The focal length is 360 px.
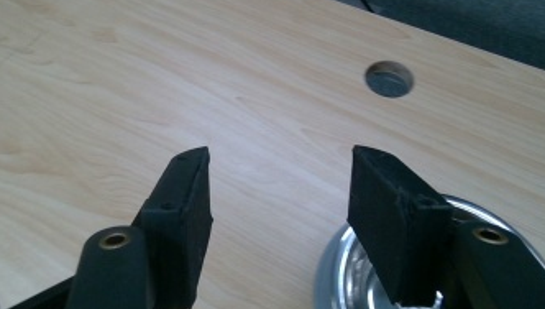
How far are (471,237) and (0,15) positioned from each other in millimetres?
564

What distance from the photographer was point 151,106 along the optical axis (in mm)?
360

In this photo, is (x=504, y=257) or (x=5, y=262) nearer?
(x=504, y=257)

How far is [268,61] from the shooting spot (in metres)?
0.387

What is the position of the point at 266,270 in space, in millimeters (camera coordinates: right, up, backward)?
(-5, -91, -280)

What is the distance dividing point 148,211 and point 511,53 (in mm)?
1498

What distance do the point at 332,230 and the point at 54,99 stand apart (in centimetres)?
31.5

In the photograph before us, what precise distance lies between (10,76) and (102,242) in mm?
426

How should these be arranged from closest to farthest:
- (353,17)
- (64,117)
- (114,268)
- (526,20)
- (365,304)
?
(114,268) → (365,304) → (64,117) → (353,17) → (526,20)

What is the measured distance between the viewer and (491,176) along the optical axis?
31.8 cm

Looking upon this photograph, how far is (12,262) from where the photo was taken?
11.16 inches

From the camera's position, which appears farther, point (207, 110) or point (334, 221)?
point (207, 110)

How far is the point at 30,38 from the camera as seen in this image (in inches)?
16.20

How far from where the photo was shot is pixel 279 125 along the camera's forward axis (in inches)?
13.63

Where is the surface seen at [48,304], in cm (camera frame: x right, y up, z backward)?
(-3.9, -2.6, -6.0)

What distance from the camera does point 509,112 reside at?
0.351 meters

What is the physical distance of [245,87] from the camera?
36.9cm
